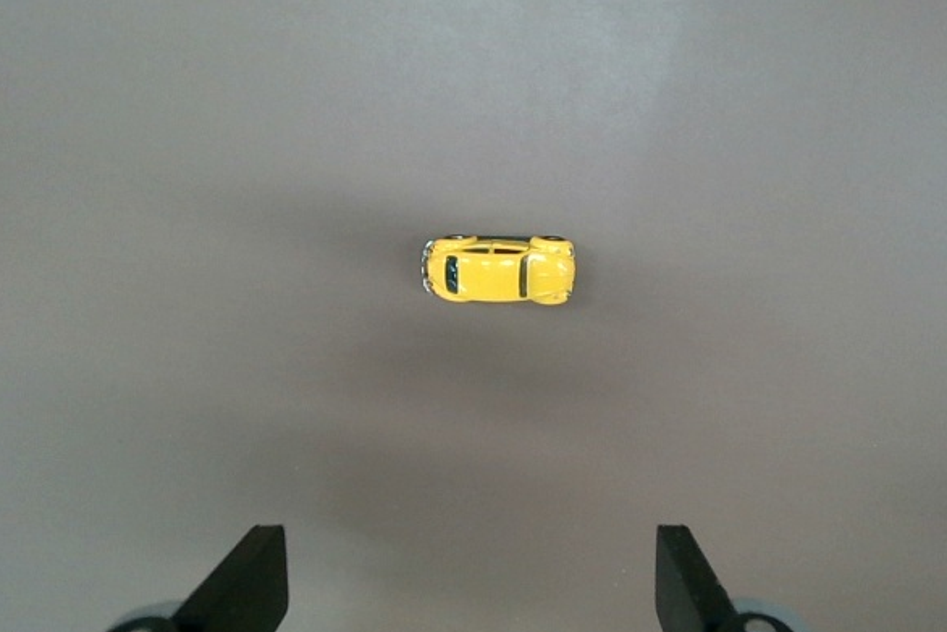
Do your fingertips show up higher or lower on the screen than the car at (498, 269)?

The fingertips are lower in the picture.

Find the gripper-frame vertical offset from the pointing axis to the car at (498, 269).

In the gripper's frame, the vertical correction needed to align with the car at (498, 269) is 6 cm up.

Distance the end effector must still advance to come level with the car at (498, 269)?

Depth-wise, along the approach, the car at (498, 269) lies in front of the fingers by 27 cm.

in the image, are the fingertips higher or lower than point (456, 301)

In the image, the fingertips appear lower than point (456, 301).

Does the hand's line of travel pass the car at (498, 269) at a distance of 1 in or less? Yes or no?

no

